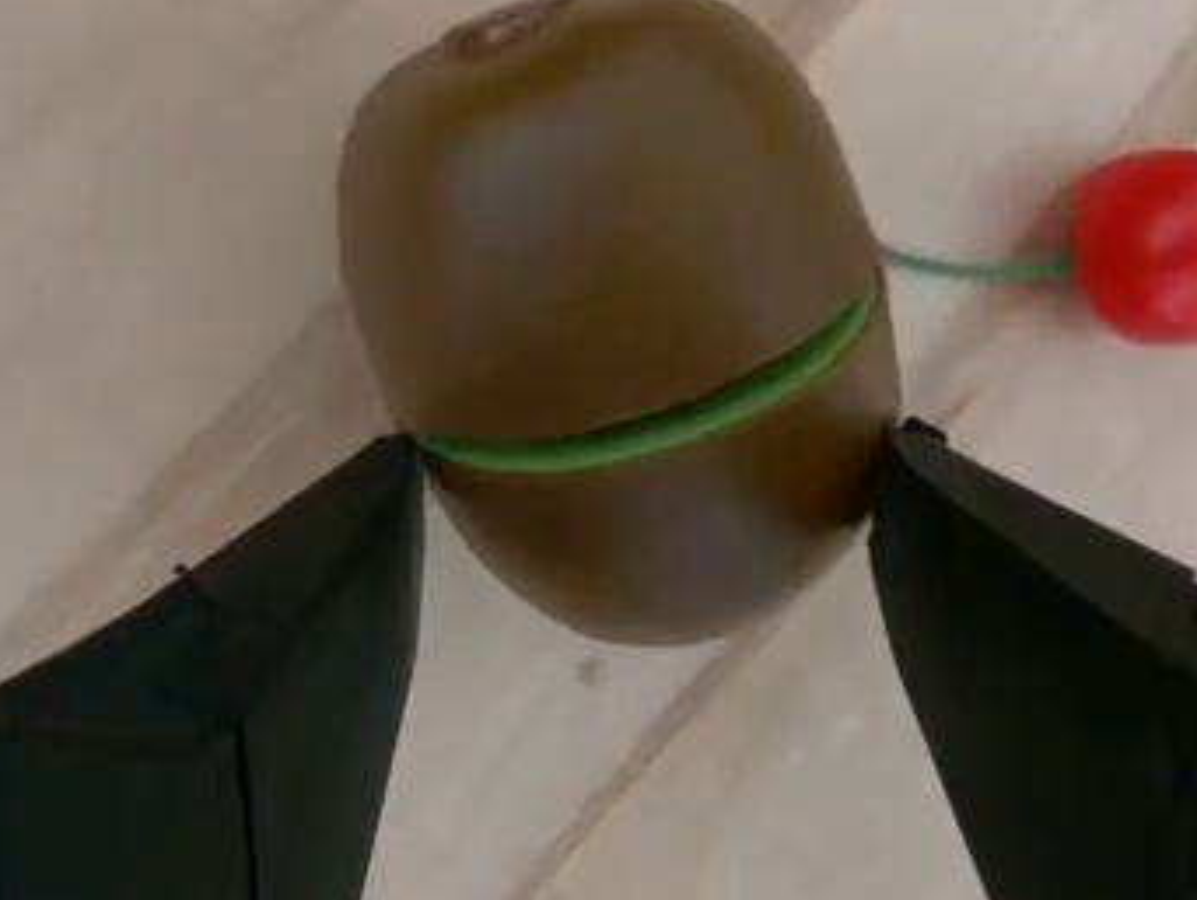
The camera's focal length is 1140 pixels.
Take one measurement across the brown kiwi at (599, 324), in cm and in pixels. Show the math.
Physical size ≈ 4.7 cm
Opposite edges: (390, 406), (866, 222)
Apparent size = sqrt((866 - 390)^2 + (406 - 222)^2) = 510 px
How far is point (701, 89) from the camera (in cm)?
9.7
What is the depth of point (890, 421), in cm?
10.9
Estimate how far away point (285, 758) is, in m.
0.07
